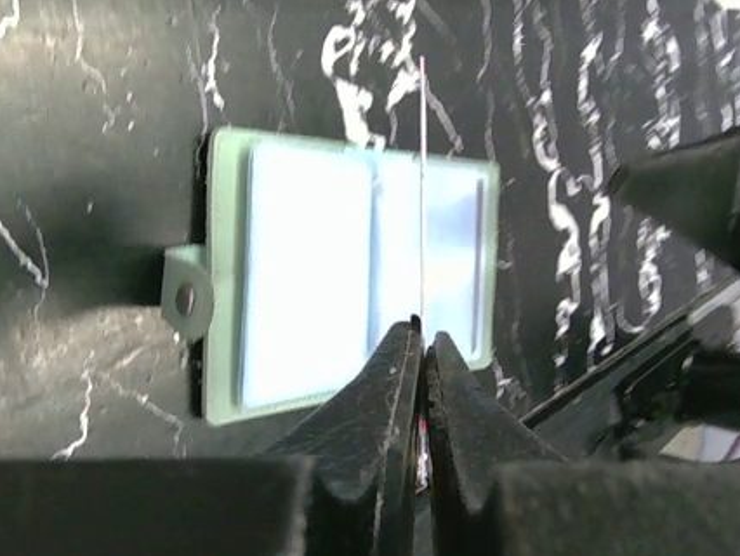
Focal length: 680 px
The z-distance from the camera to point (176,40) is 0.231 meters.
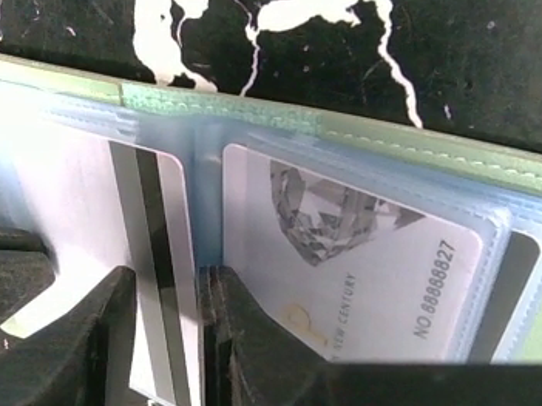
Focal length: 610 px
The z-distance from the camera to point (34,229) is 0.160 meters.
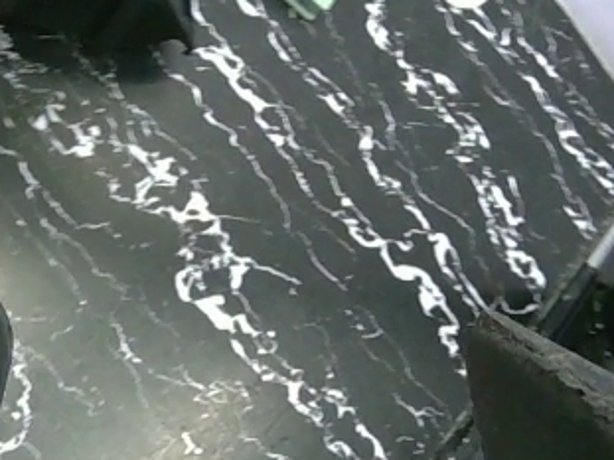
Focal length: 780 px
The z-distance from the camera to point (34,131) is 0.461 meters.
